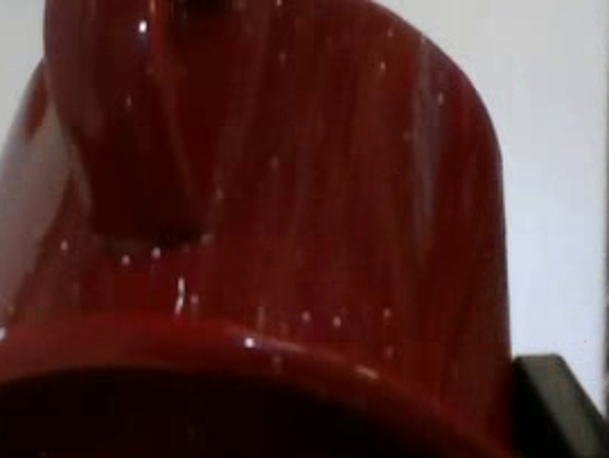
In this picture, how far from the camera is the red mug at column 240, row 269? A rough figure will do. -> 138 millimeters
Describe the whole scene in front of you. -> A glossy dark red mug fills most of the view, with its handle at the upper left and its rim and dark opening along the bottom. Small bright reflections dot its surface. The background is pale and plain, and part of a dark object shows at the lower right edge.
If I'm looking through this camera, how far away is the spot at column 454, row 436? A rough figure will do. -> 139 millimeters
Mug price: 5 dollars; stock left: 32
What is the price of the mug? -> 5 dollars
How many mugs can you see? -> There is one mug.
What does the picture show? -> It shows a close-up of a shiny dark red mug with its handle, against a pale background.
